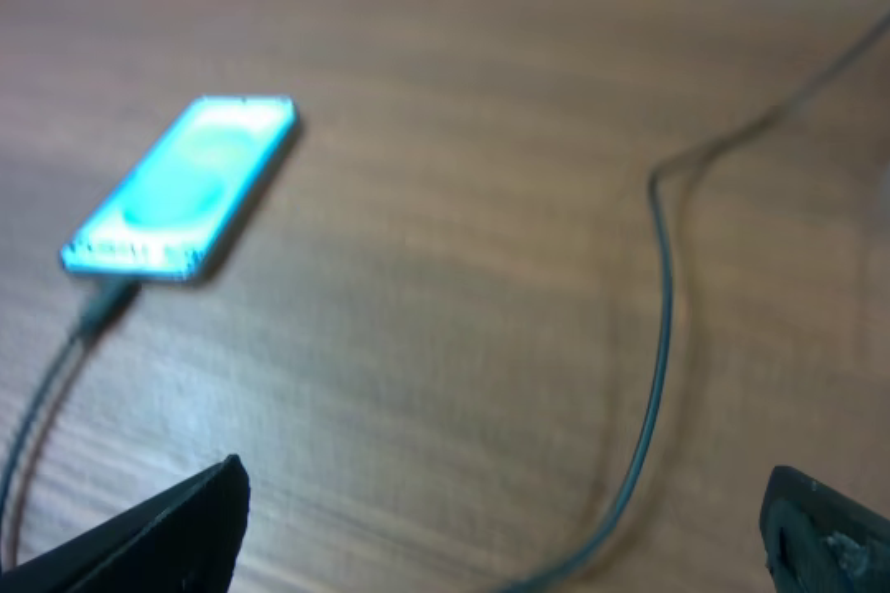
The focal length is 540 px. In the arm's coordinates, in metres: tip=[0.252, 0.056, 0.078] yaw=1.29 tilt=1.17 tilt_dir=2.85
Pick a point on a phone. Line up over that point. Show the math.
Phone: at (154, 233)
Going straight down, the gripper lands: below the picture
Error right in the picture: about -0.167 m
Error up in the picture: about 0.153 m
Picture right, in the arm's axes = (cos(yaw), sin(yaw)) = (cos(1.29), sin(1.29)) = (0.277, 0.961)
Picture up, in the arm's axes = (-sin(yaw), cos(yaw)) = (-0.961, 0.277)
Move = error right * picture right + error up * picture up = -0.167 * (0.277, 0.961) + 0.153 * (-0.961, 0.277) = (-0.193, -0.118) m
Goal = tip + move = (0.252, 0.056) + (-0.193, -0.118) = (0.059, -0.062) m
Length of the move = sqrt((-0.193)^2 + (-0.118)^2) = 0.226 m
Lined up before moving (within 0.02 m)? 0.226 >= 0.02, so no
